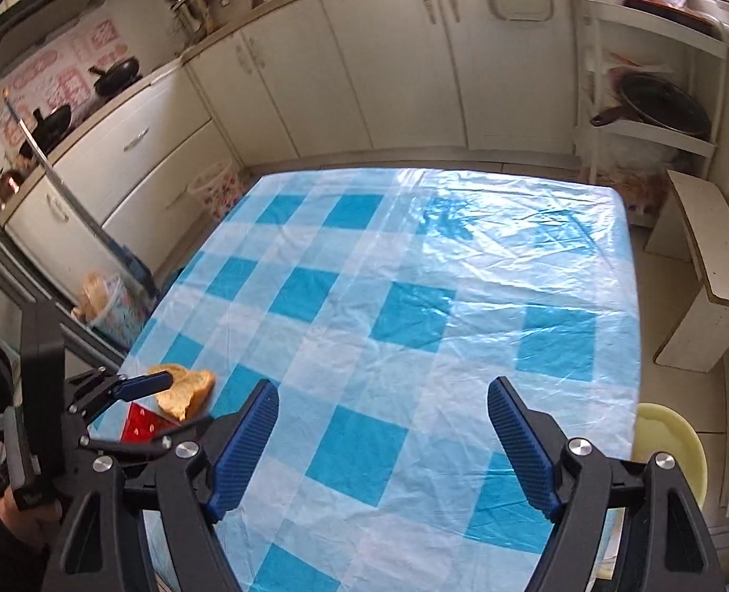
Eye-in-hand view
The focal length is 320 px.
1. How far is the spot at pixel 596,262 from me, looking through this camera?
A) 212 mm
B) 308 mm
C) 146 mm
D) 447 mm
A) 212 mm
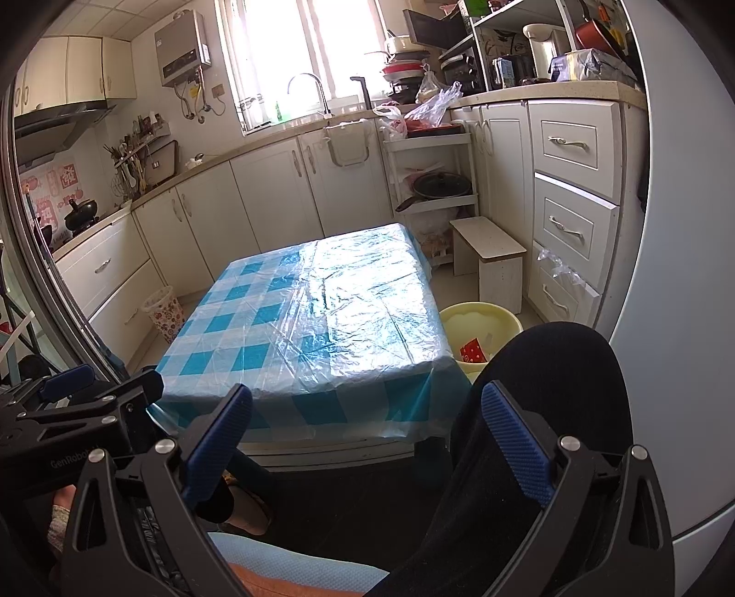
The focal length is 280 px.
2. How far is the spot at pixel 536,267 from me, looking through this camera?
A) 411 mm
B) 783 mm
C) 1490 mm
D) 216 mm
B) 783 mm
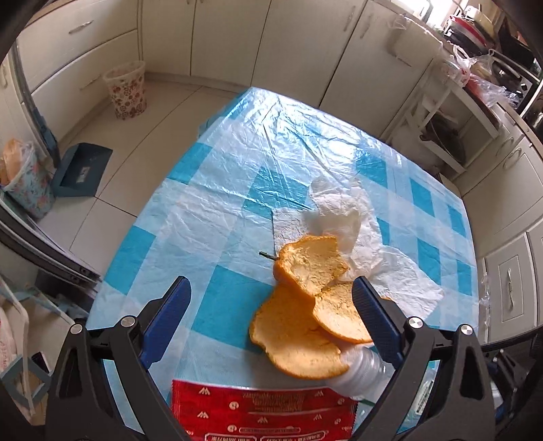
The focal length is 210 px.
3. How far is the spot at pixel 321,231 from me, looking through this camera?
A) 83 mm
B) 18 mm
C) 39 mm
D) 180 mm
D) 180 mm
